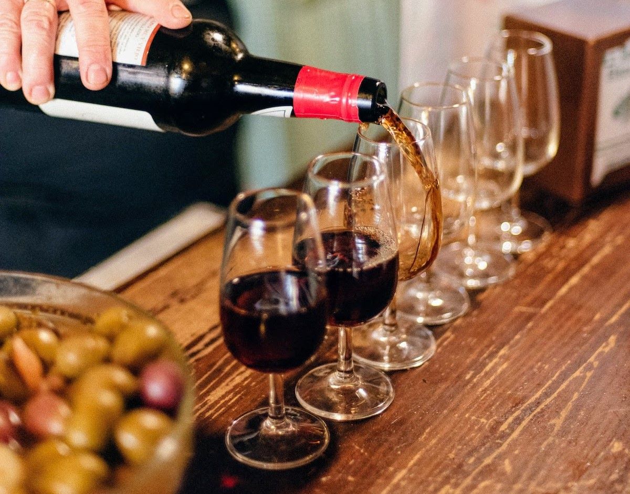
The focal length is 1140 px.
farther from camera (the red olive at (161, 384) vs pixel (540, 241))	pixel (540, 241)
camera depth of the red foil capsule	26.3 in
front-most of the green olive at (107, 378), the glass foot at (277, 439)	the green olive
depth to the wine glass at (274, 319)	23.2 in
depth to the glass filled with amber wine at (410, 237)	28.1 in
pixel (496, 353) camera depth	28.6 in
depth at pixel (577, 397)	26.7 in
